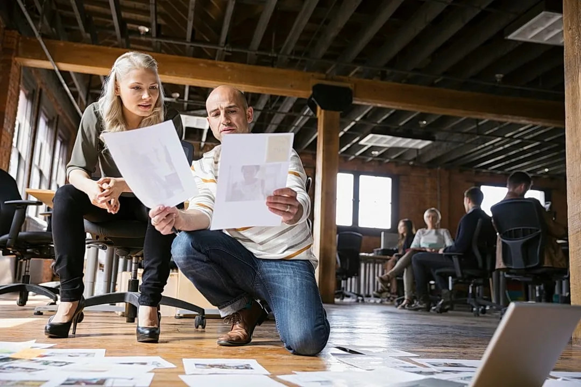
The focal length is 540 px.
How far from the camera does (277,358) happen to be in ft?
5.07

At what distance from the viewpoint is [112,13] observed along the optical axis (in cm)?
557

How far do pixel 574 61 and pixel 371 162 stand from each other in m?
9.44

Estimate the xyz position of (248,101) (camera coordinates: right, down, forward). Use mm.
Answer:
(-666, -1474, 8664)

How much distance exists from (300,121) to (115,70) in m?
7.54

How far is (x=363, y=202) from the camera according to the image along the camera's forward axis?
1180 cm

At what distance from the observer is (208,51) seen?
23.7 ft

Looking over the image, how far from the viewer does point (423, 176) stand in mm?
12180

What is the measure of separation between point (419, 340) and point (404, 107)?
16.7 ft

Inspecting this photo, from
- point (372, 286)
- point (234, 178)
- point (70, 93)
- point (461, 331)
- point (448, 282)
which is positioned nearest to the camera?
point (234, 178)

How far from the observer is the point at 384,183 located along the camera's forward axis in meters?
12.1

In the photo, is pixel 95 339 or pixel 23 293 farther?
pixel 23 293

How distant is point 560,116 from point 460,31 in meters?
2.16

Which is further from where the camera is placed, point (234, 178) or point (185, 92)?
point (185, 92)

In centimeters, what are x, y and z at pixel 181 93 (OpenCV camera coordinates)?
(-172, -157, 854)

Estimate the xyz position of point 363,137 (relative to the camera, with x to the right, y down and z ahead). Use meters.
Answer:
(1.34, -1.03, 9.92)

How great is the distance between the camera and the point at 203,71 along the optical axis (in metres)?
6.46

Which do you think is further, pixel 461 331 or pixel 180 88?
pixel 180 88

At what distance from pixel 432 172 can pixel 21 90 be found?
8.55m

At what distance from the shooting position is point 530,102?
7305 mm

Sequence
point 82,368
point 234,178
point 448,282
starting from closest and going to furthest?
point 82,368 → point 234,178 → point 448,282

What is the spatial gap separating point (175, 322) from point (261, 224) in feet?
5.27

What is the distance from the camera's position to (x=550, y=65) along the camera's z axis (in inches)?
257
